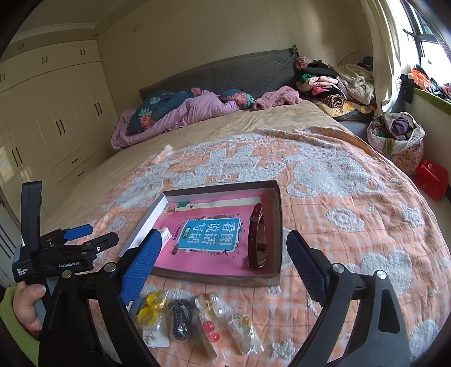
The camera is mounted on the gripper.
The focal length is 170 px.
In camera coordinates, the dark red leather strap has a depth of 26 cm.
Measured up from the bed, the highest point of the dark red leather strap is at 7 cm.
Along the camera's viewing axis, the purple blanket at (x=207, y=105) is 143 cm out.
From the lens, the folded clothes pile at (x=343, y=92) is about 112 cm away.
